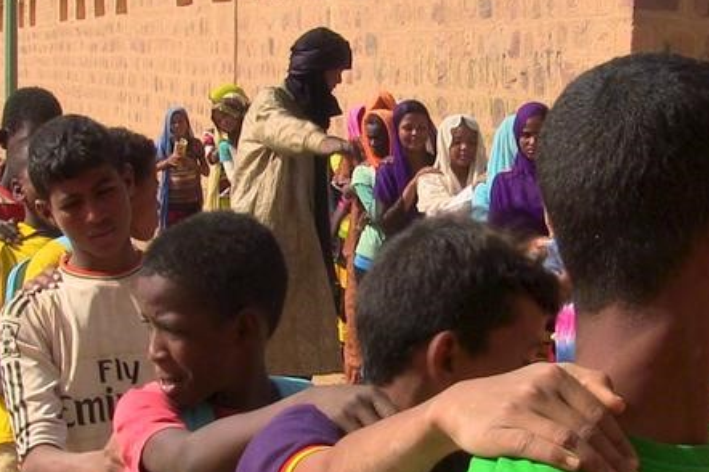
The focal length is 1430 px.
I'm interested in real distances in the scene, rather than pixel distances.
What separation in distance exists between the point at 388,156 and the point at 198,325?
5.70 meters

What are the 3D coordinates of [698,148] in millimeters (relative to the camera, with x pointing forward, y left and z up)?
(1248, -299, 76)

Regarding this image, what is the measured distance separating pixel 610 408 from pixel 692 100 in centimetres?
28

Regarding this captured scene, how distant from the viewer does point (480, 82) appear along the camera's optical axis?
7992 millimetres

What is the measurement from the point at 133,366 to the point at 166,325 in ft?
2.45

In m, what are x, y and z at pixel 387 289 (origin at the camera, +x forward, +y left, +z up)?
(1.80, -0.04, -0.07)

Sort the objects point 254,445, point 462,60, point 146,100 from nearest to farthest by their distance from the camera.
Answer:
point 254,445 < point 462,60 < point 146,100

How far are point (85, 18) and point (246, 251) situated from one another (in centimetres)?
1871

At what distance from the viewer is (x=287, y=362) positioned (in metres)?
5.40

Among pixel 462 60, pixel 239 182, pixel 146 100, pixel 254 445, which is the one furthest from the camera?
pixel 146 100

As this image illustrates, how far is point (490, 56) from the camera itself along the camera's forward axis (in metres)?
7.90

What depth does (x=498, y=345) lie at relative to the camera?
178 cm

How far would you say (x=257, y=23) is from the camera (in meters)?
12.5

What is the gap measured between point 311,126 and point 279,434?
369cm

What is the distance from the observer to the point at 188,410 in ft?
7.13

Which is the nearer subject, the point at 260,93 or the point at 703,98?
the point at 703,98

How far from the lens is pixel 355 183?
743 centimetres

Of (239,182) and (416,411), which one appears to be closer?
(416,411)

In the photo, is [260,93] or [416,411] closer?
[416,411]

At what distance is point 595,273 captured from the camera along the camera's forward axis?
1.28 m

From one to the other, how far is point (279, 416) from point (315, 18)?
9.45 meters

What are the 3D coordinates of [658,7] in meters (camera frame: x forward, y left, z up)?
(6.49, -1.37, 1.03)

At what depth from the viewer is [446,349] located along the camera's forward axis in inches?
69.4
